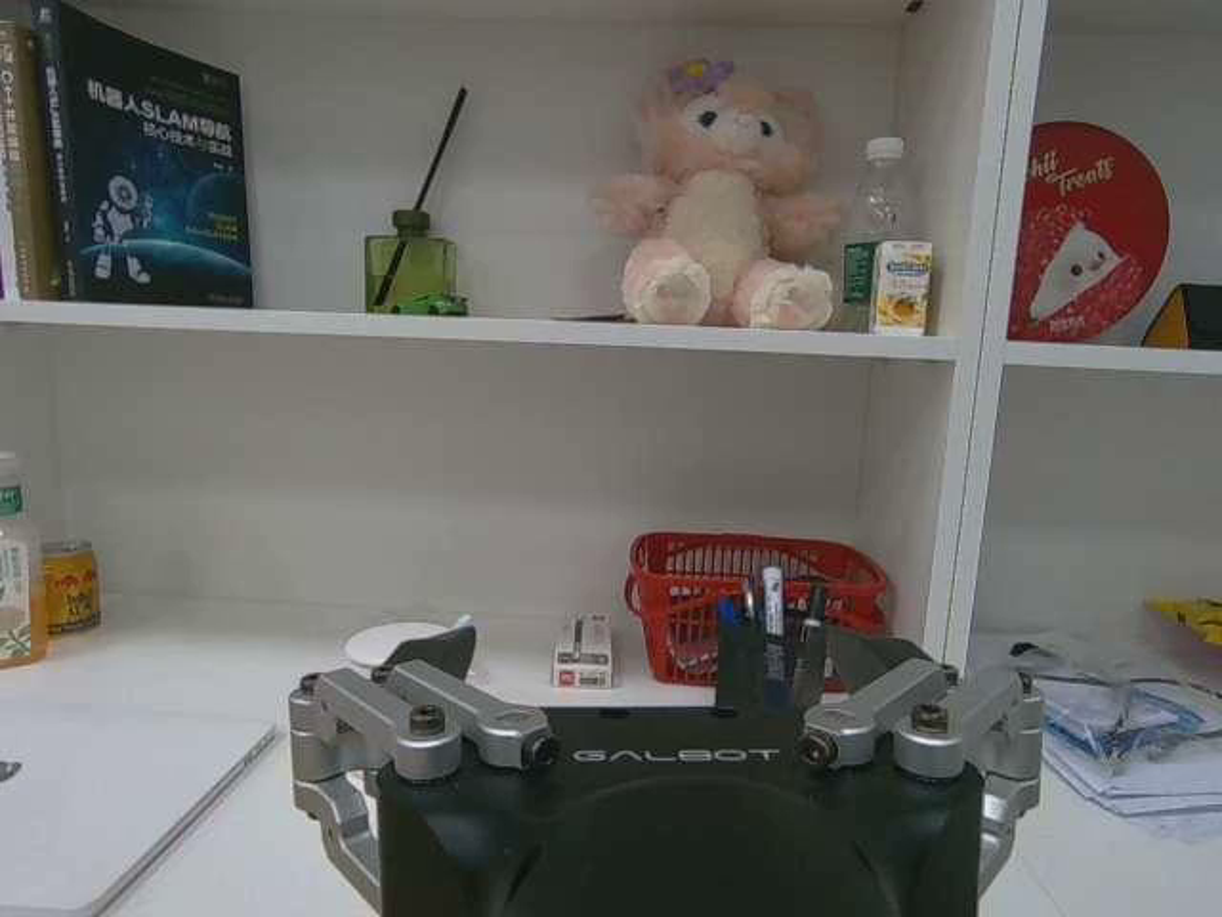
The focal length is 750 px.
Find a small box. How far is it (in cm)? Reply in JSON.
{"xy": [583, 663], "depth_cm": 73.0}
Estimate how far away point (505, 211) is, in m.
0.830
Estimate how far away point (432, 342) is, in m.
0.841
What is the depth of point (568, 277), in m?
0.839
